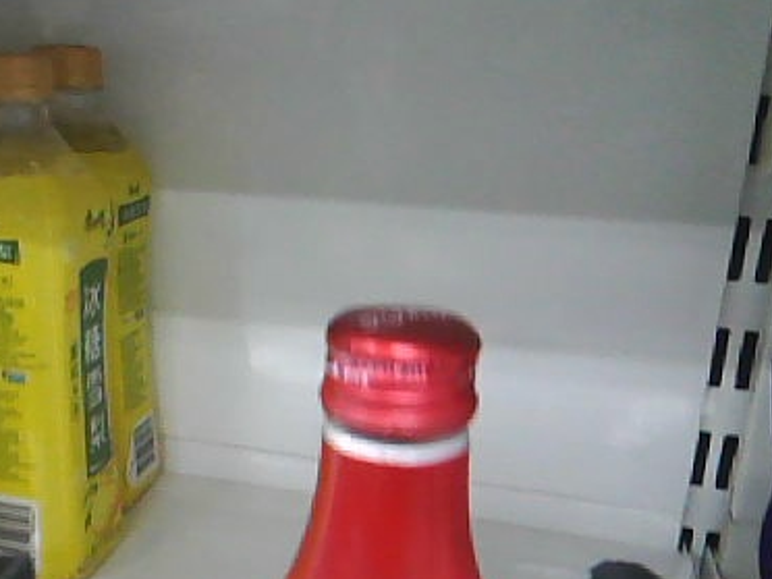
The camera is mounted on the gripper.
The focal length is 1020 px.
Question: To grasp the red cap, what opening width is needed?
Answer: 2.6 centimetres

Question: Depth of the red cap from the viewer?
Answer: 17.2 centimetres

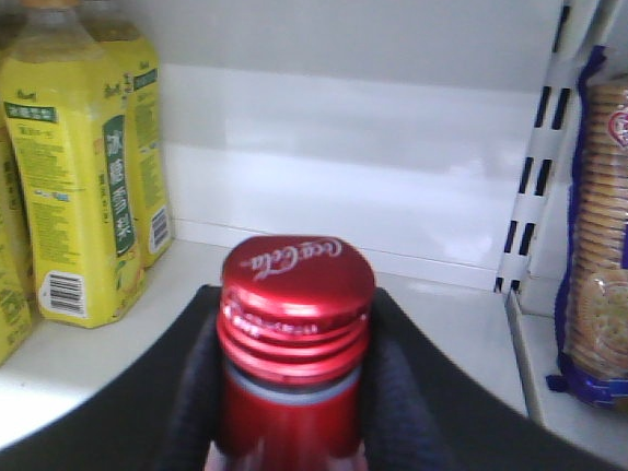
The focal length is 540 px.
Question: Depth of the red cap from the viewer?
Answer: 8.7 centimetres

